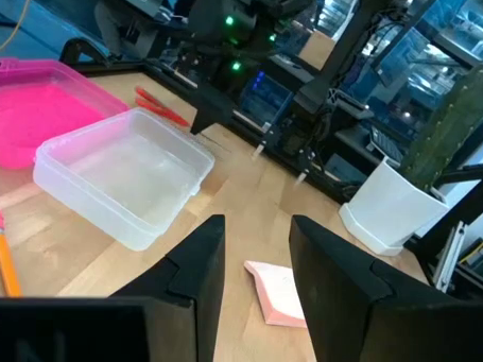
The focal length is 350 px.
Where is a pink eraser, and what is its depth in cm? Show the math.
Pixel: (273, 276)
Edge pixels: (267, 263), (283, 325)
Size in the image = sqrt((283 - 267)**2 + (325 - 263)**2) = 64 px
Actual size ~ 7.2 cm
Depth = focal length * actual size / size in the image = 350 * 7.2 / 64 = 39.4 cm
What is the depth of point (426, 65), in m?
3.78
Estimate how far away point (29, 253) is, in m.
0.27
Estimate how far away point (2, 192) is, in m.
0.30
